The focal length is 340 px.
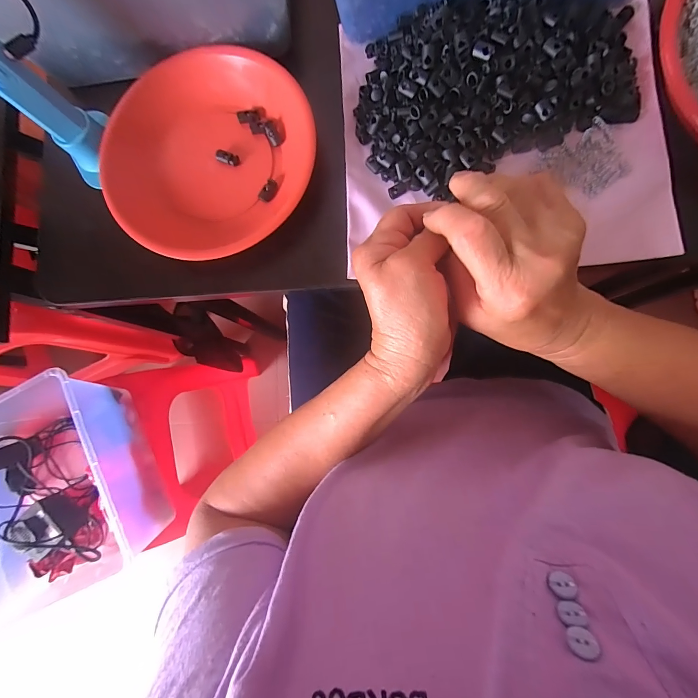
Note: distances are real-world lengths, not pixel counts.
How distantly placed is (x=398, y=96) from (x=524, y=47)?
0.100 meters

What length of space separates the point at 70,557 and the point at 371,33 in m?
0.871

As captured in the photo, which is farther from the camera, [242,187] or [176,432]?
[176,432]

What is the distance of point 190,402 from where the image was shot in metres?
1.070

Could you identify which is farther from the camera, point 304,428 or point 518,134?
point 518,134

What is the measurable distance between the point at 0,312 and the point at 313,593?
0.403 metres

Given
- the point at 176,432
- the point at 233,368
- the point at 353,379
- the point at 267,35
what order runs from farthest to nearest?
the point at 176,432, the point at 233,368, the point at 267,35, the point at 353,379

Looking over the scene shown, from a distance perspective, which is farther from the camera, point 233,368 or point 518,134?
point 233,368

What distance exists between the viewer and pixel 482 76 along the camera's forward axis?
266 millimetres

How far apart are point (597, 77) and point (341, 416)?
0.336 metres

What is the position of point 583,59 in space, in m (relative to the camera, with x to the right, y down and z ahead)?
(0.188, -0.233, 0.274)

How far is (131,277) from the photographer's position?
41.1 cm

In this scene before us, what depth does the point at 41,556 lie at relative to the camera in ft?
1.851

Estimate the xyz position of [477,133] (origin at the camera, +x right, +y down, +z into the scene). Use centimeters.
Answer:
(10.7, -18.0, 28.4)

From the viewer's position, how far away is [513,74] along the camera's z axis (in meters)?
0.270

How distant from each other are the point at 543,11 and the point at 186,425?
3.875 ft

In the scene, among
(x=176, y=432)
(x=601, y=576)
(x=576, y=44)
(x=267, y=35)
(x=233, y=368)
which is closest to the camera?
(x=601, y=576)

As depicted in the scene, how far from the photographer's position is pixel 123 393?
60.1 centimetres

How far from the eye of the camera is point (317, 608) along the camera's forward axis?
173 mm

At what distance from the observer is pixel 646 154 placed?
0.278 meters

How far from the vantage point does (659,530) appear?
0.182 m

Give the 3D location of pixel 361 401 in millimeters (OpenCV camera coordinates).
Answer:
(9, 36, 236)

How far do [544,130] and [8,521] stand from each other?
915 mm
